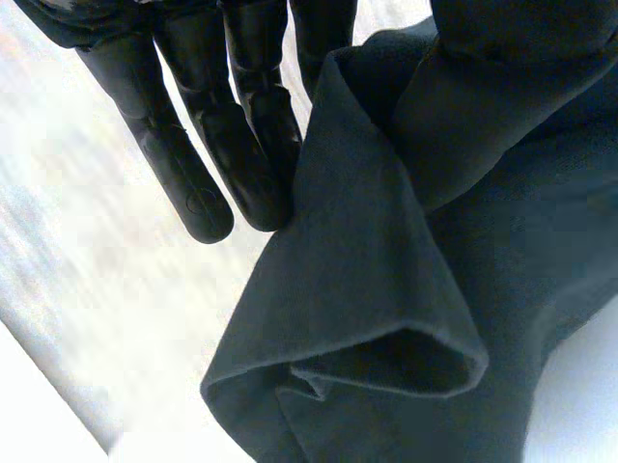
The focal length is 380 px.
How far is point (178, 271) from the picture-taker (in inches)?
23.62

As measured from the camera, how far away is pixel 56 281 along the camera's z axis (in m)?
0.565

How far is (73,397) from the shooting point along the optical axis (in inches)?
22.85

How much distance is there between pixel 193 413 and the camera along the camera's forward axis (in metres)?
0.615

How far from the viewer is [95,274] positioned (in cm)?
57.5

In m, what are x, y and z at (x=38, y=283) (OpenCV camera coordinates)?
(-0.405, 0.072, 0.560)

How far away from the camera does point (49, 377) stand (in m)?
0.571

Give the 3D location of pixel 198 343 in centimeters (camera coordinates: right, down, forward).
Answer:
(-18.1, 17.8, 61.5)

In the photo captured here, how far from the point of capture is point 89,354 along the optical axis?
582 millimetres

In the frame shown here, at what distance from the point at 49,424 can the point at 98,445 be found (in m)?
0.099

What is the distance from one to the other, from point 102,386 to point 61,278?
0.181 meters

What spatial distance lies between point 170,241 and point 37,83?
0.958 ft

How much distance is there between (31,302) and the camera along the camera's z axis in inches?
22.04

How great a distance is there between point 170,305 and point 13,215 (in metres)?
0.259

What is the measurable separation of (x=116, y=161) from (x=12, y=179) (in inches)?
5.70

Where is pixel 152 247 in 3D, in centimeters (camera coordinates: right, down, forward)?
(-24.6, 2.0, 58.9)

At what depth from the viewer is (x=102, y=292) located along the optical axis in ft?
1.901

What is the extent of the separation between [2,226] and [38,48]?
0.261 meters
